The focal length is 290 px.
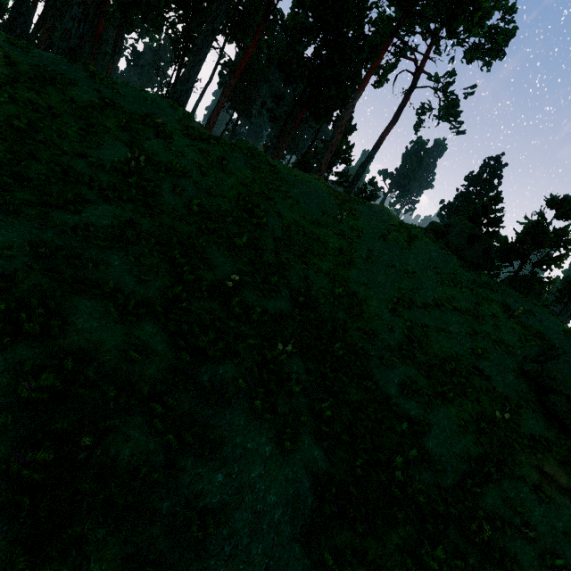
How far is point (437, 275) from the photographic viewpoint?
15.9m

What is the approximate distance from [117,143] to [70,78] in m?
4.26

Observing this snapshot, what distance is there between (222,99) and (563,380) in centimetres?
3051

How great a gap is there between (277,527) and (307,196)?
52.1 feet

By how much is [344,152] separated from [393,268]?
37807mm

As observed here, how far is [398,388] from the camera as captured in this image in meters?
10.5

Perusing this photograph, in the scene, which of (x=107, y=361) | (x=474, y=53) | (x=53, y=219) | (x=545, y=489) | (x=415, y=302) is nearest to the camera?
(x=107, y=361)

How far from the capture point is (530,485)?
29.3 ft

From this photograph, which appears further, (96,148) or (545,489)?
(96,148)

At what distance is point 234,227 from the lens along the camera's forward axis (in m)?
12.5

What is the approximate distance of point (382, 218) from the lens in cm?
1886

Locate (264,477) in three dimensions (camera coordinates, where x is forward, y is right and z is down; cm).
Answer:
(569, -42, 383)

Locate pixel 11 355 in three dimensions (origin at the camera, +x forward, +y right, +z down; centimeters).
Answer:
(524, -504, 129)

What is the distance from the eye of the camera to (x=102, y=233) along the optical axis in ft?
27.6

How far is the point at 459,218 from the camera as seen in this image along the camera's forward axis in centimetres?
2005

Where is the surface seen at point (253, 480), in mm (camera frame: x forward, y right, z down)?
(5598, -621, 3822)

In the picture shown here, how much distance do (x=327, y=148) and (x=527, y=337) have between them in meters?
19.6

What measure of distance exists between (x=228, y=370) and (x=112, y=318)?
293 centimetres

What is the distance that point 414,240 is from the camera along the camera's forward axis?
1723 cm

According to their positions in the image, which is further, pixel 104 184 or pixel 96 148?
pixel 96 148

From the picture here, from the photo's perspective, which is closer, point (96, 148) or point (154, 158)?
point (96, 148)

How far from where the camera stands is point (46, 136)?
1055 centimetres

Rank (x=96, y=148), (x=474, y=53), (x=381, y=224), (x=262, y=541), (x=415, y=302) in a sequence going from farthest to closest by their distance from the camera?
(x=474, y=53), (x=381, y=224), (x=415, y=302), (x=96, y=148), (x=262, y=541)
